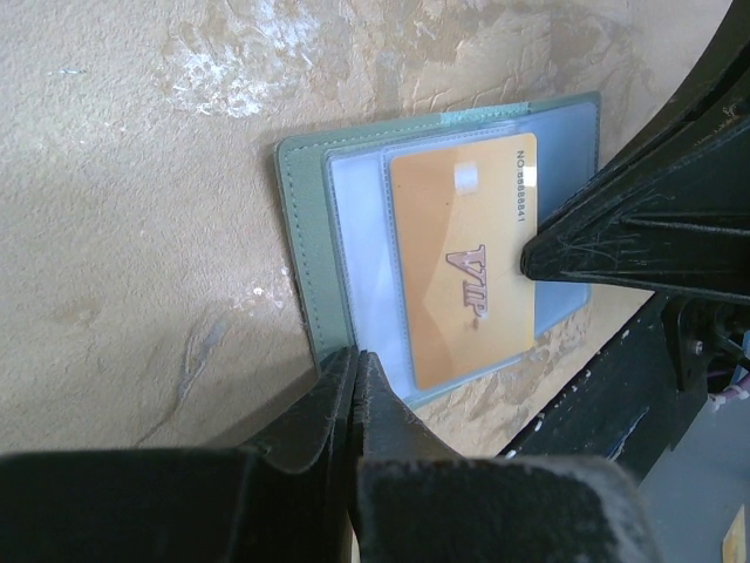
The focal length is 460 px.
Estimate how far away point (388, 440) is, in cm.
7.8
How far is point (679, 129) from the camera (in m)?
0.148
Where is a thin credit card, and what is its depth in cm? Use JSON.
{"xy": [464, 199], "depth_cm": 15.3}
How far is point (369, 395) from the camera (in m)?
0.102
